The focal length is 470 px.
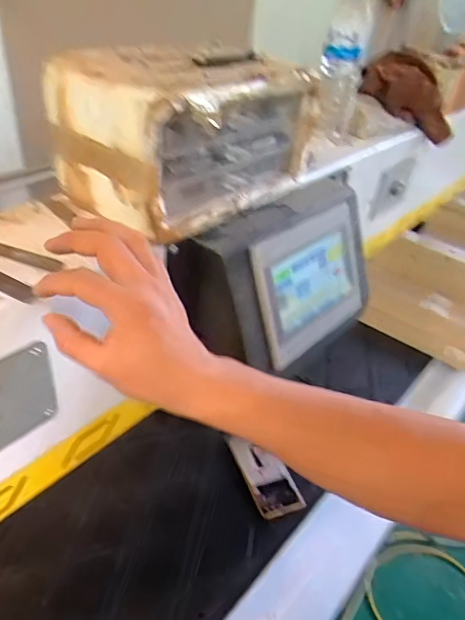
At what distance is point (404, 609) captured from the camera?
151.0cm

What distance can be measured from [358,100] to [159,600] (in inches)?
33.53

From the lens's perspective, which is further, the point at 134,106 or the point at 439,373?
the point at 439,373

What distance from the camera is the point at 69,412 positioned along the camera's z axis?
48.5cm

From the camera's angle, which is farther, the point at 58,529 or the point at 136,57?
the point at 58,529

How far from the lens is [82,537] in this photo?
27.05 inches

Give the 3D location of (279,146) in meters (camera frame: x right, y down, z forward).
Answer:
(0.056, -0.196, 0.579)

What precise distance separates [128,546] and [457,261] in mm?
1012

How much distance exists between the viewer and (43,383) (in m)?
0.437

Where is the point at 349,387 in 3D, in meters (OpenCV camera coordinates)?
(0.260, 0.174, 1.062)

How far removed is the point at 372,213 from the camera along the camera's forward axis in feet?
3.021

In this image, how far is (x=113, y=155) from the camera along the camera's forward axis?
432mm

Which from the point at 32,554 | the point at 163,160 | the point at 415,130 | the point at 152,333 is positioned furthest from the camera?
the point at 415,130

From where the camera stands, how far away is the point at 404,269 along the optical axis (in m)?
1.220

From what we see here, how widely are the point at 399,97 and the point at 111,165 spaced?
2.156 ft

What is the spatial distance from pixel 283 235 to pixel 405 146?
18.81 inches

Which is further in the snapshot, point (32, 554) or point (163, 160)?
point (32, 554)

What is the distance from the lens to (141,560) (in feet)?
2.254

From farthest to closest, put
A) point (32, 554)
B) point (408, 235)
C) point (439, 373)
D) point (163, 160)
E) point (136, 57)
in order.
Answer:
point (408, 235), point (439, 373), point (32, 554), point (136, 57), point (163, 160)

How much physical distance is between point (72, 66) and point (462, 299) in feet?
3.428

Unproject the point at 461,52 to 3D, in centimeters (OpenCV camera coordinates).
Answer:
(49.7, -56.0, 106.0)

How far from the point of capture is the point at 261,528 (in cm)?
75.5

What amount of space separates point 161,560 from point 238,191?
1.781 ft
